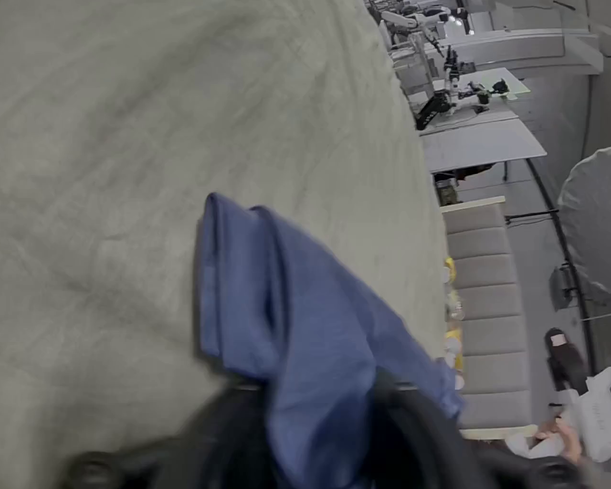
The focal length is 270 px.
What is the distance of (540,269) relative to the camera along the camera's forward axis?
18.054ft

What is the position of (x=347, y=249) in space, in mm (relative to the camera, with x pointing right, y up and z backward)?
(28, -4, -183)

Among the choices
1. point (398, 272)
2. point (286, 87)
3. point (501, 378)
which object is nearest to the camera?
point (286, 87)

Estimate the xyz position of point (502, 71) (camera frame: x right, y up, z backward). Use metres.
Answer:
(3.133, 2.878, -3.049)

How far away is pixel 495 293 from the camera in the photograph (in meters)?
1.015

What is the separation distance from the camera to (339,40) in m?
0.257

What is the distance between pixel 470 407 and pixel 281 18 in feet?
4.111

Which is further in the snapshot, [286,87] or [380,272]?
[380,272]

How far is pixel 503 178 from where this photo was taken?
7.166 meters

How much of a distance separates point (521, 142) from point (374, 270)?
345.8 centimetres

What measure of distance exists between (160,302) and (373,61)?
1.800 ft

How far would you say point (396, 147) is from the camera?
0.416m

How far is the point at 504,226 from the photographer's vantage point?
3.758 ft

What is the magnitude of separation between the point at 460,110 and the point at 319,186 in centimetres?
436.9

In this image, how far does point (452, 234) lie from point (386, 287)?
125.2 centimetres

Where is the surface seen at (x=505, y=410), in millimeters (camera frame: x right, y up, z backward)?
(774, -655, -738)

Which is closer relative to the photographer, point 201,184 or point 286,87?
point 201,184

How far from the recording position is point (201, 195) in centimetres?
8.6

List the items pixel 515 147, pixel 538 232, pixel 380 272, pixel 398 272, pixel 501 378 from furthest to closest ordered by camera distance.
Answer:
pixel 538 232, pixel 515 147, pixel 501 378, pixel 398 272, pixel 380 272

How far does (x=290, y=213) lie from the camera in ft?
0.428

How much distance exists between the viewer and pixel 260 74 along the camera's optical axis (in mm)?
122

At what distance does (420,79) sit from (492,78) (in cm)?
127.4
